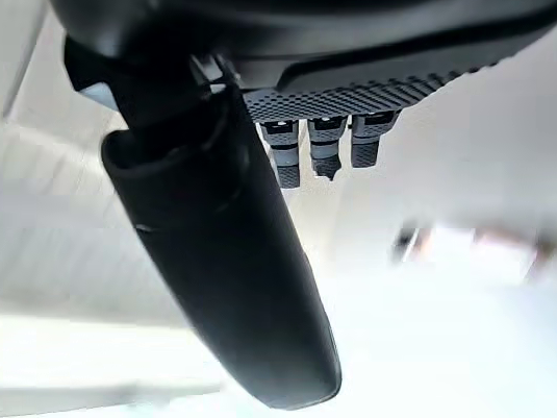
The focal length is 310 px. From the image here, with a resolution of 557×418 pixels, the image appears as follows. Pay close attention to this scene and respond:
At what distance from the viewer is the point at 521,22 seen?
5.2 cm

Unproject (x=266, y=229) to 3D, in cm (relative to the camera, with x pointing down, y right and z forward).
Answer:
(0.5, -0.3, 6.7)

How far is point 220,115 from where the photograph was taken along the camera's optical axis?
0.183 feet

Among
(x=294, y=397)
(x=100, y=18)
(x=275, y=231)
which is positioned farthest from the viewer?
(x=294, y=397)

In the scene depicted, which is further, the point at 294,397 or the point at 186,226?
the point at 294,397

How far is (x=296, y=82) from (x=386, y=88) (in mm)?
23

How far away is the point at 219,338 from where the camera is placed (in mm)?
79

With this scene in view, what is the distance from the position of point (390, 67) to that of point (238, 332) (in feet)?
0.223

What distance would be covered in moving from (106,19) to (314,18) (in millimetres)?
31

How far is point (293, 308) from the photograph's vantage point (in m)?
0.078

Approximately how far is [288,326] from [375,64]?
63mm

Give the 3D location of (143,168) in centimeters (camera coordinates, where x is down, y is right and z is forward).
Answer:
(-0.7, -2.4, 5.7)

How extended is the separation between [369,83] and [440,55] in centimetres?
1.7

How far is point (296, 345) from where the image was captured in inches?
3.34

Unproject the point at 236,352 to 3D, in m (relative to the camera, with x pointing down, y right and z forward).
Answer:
(0.038, -0.011, 0.082)

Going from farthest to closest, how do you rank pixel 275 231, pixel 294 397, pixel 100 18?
pixel 294 397, pixel 275 231, pixel 100 18

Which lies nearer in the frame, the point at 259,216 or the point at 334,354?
the point at 259,216

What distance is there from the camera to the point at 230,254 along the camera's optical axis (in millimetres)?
66

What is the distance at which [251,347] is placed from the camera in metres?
0.080

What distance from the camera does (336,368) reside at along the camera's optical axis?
107 mm

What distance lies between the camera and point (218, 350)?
0.083 metres
